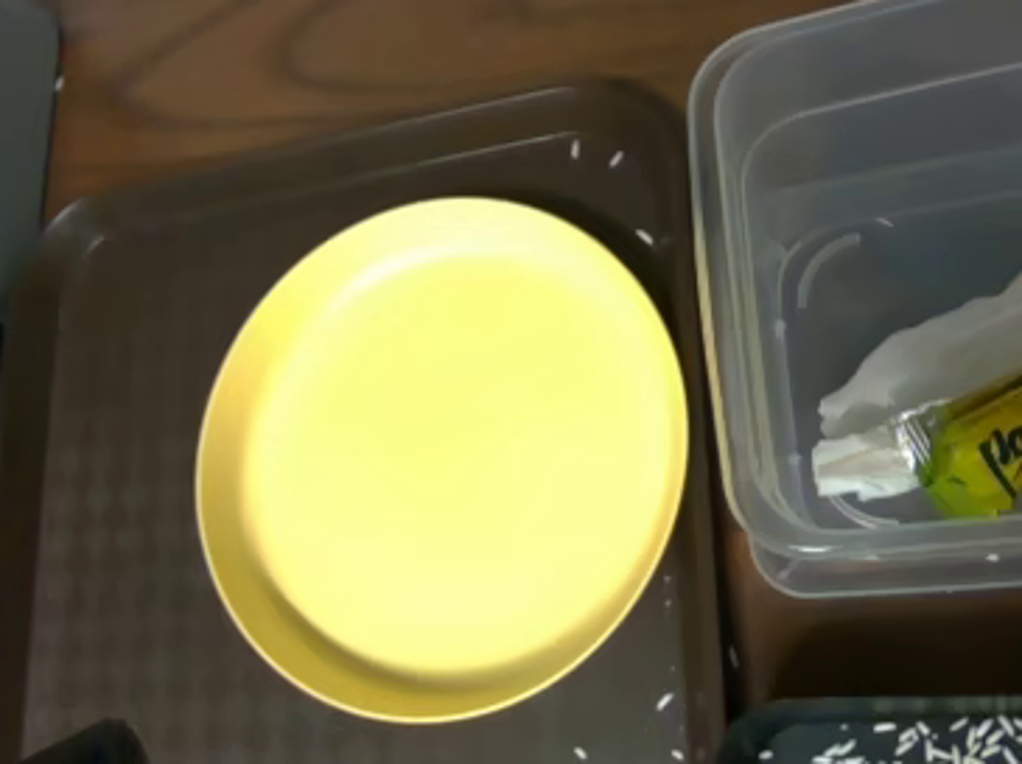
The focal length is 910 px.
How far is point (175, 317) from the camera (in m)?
0.381
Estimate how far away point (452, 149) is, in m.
0.359
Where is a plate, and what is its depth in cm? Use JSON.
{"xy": [443, 443], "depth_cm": 33.3}
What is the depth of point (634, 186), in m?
0.334
